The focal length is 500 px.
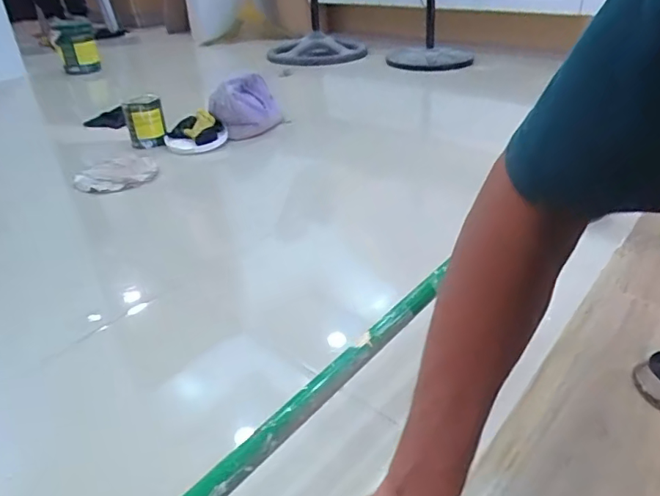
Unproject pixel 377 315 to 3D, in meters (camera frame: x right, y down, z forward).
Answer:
(0.275, 0.395, 2.914)

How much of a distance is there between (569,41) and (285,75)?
1165mm

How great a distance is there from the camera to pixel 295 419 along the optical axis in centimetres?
45.4

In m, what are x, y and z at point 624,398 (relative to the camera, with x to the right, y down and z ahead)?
(0.356, 0.181, 0.605)

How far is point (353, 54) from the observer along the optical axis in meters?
2.27

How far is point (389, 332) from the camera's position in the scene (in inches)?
21.43

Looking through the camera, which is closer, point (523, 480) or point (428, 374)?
point (428, 374)

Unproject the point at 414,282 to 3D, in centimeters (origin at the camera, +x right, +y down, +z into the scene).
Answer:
(46.2, 19.0, 273.3)

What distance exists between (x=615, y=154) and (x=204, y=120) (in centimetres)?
125.7

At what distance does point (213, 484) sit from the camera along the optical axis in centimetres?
40.3

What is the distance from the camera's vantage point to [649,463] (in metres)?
0.53

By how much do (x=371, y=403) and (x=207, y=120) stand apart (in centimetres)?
102.8

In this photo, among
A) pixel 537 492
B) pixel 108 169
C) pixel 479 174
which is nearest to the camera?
pixel 537 492

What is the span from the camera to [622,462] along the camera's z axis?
1.755ft

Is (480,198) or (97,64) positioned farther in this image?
(97,64)

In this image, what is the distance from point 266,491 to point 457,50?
1.86 m

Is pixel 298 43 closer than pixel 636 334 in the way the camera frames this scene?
No

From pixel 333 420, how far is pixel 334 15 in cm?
252.0

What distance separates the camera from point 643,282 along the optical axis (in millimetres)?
782

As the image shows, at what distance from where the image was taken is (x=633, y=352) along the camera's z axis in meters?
0.67

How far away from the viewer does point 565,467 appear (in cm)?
53.6

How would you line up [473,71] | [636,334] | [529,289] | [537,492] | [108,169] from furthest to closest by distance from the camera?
[473,71] → [108,169] → [636,334] → [537,492] → [529,289]

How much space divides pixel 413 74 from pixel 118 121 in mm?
1135
